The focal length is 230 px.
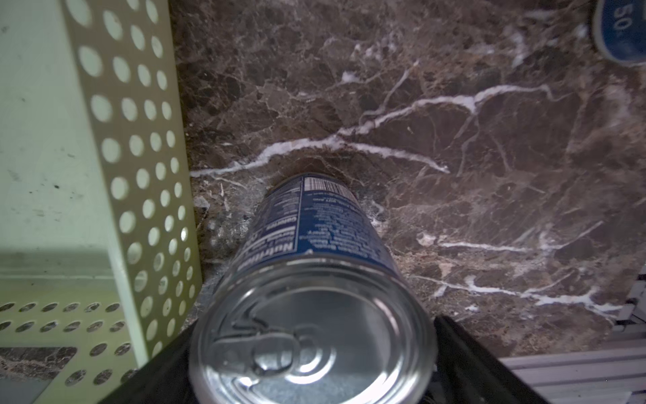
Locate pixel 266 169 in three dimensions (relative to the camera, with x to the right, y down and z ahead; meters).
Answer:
(-0.040, -0.023, 0.168)

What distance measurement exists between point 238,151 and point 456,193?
17.3 centimetres

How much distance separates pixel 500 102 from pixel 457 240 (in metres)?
0.105

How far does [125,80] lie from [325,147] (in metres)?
0.112

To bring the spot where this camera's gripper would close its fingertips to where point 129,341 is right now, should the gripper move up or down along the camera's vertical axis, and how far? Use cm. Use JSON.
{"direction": "down", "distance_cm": 3.7}

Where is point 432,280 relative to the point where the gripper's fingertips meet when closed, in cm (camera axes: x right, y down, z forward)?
(10.4, 1.6, 11.4)

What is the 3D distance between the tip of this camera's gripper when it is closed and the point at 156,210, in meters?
0.104

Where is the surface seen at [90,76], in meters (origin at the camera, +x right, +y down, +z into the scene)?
(-0.080, -0.041, 0.079)

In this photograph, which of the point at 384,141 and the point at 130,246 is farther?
the point at 384,141

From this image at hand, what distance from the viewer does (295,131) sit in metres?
0.161

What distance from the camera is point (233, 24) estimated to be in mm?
139

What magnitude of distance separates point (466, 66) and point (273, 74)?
0.131 metres

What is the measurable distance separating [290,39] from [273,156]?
0.230ft

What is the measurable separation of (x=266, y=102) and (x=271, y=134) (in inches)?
0.79

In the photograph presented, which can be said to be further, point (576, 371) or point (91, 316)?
point (576, 371)

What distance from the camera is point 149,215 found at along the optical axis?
0.116 meters

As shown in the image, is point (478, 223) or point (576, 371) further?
point (576, 371)

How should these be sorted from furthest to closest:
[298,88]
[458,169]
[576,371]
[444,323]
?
1. [576,371]
2. [458,169]
3. [298,88]
4. [444,323]

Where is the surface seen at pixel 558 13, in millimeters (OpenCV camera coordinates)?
(156, -115, 148)

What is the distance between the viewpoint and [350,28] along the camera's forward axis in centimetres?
14.3

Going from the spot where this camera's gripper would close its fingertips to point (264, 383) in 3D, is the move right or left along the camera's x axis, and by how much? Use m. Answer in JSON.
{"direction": "left", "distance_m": 0.017}

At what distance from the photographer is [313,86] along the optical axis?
152 millimetres

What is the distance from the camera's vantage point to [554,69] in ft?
0.520

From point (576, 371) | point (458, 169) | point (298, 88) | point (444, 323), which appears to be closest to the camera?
point (444, 323)

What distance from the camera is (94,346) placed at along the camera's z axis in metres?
0.148

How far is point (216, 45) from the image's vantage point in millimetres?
141

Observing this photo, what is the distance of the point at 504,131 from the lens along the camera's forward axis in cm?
17.0
